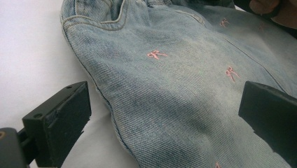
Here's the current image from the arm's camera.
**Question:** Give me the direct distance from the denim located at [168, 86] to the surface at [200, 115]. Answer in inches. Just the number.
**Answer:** 1.2

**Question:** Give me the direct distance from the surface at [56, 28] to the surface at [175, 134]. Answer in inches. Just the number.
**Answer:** 6.5

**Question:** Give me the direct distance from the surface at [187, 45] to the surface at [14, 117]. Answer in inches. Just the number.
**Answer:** 6.1

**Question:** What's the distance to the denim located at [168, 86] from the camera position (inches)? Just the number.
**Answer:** 4.4

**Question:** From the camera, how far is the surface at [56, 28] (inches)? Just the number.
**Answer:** 6.5

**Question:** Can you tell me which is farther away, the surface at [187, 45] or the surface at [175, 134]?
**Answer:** surface at [187, 45]

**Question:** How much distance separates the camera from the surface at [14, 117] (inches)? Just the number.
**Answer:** 4.0

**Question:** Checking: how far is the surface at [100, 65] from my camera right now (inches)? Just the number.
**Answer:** 3.8

